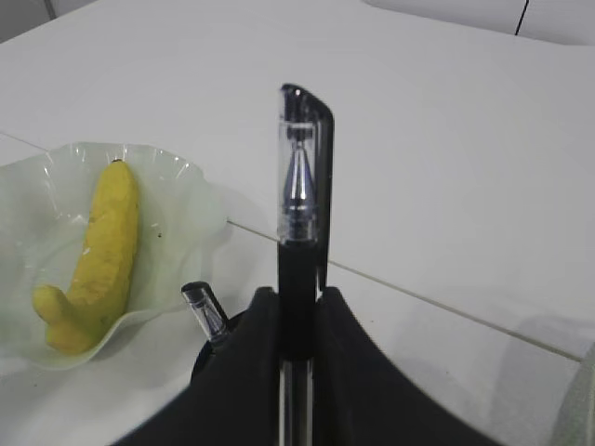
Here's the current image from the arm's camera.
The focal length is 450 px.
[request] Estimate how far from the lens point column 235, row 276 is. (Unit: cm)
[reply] 38.0
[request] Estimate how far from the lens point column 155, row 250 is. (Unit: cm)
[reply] 39.9
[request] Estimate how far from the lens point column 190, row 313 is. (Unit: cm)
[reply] 35.0
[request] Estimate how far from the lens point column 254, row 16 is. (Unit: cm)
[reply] 79.1
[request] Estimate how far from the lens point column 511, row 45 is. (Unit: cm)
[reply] 71.4
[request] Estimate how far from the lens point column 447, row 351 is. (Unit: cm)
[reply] 32.9
